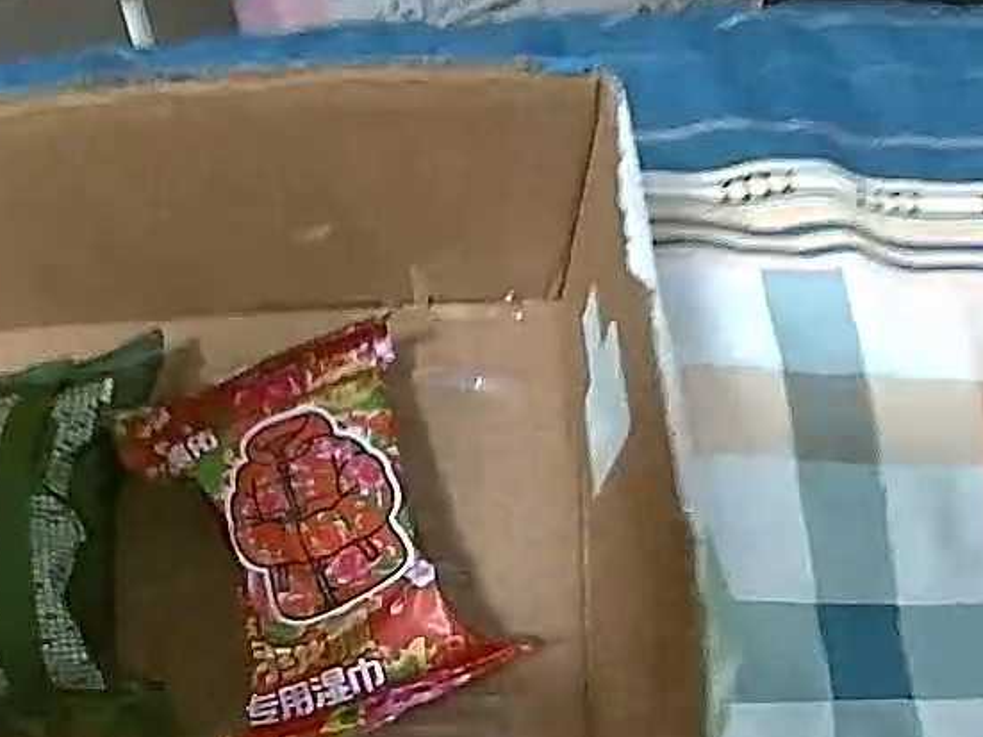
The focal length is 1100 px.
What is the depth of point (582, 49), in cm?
37.8
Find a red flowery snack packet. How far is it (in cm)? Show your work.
Pixel: (355, 630)
Endpoints: (233, 377), (382, 724)
Apparent size = √((382 − 233)² + (724 − 377)²) = 378 px
True size ≈ 10.5 cm
Depth = focal length × true size / apparent size = 1100 × 10.5 / 378 = 30.6 cm
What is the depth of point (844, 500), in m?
0.311
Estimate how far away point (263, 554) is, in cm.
28.3
